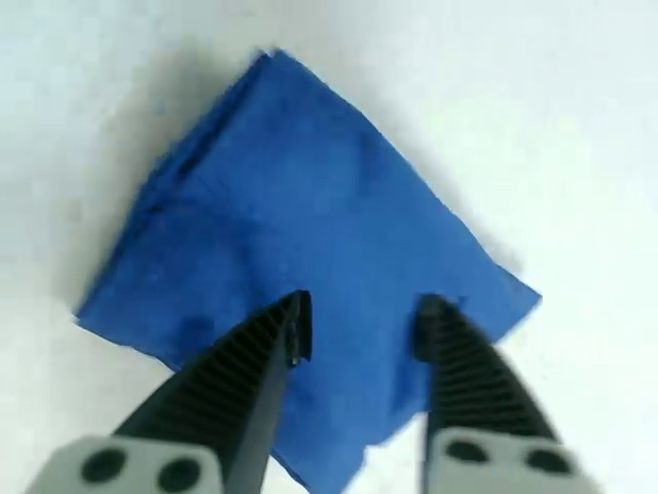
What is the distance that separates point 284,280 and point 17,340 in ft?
0.43

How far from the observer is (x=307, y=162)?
0.733 feet

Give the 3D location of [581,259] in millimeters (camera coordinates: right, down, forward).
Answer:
(129, 7, 247)

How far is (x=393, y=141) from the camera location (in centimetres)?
23.3

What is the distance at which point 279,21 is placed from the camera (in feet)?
0.73

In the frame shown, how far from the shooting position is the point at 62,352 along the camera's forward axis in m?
0.23

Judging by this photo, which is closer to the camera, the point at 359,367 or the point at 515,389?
the point at 515,389

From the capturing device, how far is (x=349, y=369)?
0.24 m

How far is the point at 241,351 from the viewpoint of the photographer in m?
0.11

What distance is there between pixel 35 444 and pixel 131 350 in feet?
0.23

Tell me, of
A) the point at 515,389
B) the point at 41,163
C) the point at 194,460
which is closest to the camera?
the point at 194,460

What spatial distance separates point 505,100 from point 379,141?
6.8 centimetres

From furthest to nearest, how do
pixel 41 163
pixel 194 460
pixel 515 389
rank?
pixel 41 163
pixel 515 389
pixel 194 460

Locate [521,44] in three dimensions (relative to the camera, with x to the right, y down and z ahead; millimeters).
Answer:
(92, -102, 233)

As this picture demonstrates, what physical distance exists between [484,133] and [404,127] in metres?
0.04

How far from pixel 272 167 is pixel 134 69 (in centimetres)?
7.9

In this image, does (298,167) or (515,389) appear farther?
(298,167)

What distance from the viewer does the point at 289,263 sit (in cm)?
22.9

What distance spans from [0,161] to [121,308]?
0.09 meters

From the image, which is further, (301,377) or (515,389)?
(301,377)

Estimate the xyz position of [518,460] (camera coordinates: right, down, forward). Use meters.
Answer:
(0.028, 0.033, 0.073)

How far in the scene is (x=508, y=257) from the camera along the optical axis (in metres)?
0.24

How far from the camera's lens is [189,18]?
218 mm
